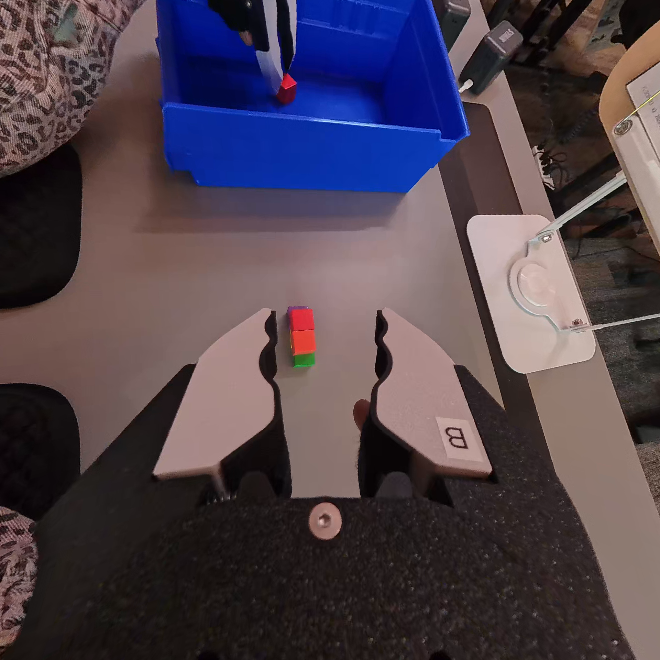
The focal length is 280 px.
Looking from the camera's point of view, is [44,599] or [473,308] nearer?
[44,599]

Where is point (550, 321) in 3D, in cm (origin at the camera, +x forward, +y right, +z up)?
(38.2, 30.4, 1.2)

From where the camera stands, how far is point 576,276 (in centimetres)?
144.6

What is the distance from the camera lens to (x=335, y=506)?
5.2cm

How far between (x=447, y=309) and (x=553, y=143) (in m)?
2.094

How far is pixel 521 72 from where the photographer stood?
176.2 cm

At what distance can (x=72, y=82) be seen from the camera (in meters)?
0.226

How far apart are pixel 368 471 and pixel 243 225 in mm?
293

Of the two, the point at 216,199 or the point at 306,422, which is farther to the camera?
the point at 216,199

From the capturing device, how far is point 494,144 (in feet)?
1.462

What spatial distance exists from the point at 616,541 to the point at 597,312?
153.8 centimetres

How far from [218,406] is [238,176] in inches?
11.65

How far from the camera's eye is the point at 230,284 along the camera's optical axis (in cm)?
29.2

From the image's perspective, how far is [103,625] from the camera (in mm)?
39

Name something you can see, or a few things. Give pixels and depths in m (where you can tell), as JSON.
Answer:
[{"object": "grey table", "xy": [214, 257], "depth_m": 0.294}, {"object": "flat plate", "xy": [500, 321], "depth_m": 0.364}, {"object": "blue bin", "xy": [303, 150], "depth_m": 0.271}, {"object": "clear bracket", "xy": [528, 289]}]

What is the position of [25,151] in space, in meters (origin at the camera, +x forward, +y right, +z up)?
(0.230, -0.252, 0.148)

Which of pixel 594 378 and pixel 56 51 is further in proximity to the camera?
pixel 594 378

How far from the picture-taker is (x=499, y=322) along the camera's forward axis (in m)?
0.364
